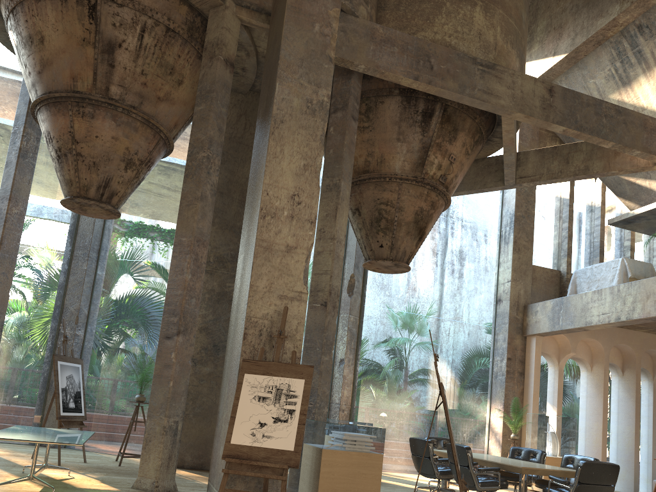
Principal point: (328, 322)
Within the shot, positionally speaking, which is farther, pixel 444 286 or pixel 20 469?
pixel 444 286

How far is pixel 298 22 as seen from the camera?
246 inches

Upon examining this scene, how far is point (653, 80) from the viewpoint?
1136 centimetres

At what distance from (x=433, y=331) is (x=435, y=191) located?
1714 inches

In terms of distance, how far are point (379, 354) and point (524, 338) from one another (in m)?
40.2

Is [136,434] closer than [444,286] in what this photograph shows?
Yes

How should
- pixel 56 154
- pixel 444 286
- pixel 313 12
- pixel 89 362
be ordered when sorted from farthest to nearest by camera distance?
pixel 444 286, pixel 89 362, pixel 56 154, pixel 313 12

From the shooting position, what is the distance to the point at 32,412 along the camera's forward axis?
103 ft

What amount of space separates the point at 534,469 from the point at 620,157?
228 inches

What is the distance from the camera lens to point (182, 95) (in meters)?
8.15

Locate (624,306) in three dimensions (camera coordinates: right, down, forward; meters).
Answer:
(5.42, -0.28, 10.28)

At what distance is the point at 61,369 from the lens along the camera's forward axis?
27.0ft

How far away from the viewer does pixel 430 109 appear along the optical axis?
8620mm

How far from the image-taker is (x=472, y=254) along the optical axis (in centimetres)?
5689

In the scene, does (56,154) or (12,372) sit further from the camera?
(12,372)

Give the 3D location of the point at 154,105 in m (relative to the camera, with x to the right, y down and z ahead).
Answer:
(-2.42, -3.03, 7.86)

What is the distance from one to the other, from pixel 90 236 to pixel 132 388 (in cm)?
2967

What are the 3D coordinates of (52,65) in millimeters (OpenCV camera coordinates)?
(-3629, -3375, 7409)

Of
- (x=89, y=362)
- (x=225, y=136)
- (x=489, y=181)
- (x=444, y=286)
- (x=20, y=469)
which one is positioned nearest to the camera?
(x=20, y=469)

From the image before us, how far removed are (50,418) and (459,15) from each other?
30.8 feet

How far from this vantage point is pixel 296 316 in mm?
5838

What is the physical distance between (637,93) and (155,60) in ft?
32.1

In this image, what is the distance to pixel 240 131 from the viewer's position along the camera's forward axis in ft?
31.4
